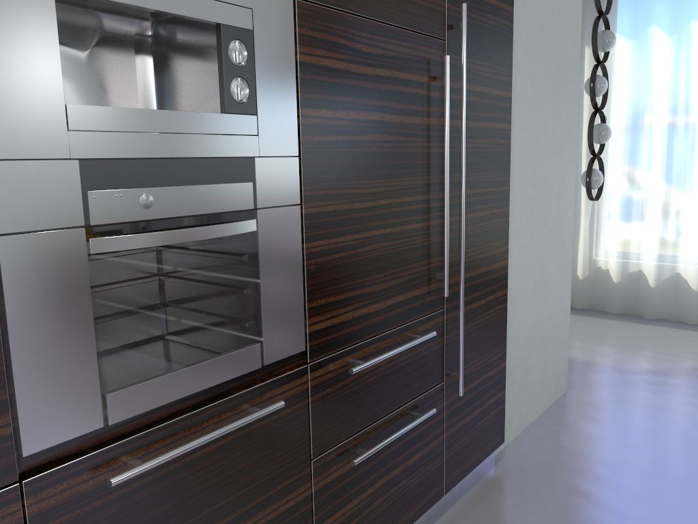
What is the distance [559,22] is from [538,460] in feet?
7.47

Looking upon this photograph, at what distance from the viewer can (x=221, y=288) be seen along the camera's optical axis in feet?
4.82

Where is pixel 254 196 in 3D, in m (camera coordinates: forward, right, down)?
(1.53, -0.24, -0.17)

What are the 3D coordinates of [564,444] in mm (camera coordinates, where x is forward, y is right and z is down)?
(3140, 1117, 947)

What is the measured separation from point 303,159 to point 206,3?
18.4 inches

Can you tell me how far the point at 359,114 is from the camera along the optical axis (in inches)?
72.4

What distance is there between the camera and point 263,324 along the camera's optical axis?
1591 mm

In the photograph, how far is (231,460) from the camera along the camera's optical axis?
154cm

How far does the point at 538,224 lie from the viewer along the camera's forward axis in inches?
127

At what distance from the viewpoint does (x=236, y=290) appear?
4.95 feet

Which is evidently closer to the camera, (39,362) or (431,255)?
(39,362)

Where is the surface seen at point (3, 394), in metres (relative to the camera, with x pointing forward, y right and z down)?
(1.09, -0.62, 0.24)

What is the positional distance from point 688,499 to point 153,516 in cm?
232

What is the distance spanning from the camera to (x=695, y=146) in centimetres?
510

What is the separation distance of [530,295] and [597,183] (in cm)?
173

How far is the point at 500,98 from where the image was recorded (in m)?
2.60

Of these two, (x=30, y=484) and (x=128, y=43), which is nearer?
(x=30, y=484)

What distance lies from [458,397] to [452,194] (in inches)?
33.4

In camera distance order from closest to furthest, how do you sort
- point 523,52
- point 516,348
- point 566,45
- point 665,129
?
point 523,52, point 516,348, point 566,45, point 665,129

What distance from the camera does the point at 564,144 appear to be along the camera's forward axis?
136 inches

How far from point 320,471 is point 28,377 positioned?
0.97m

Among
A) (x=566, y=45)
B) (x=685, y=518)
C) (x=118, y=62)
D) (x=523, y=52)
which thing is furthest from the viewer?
(x=566, y=45)
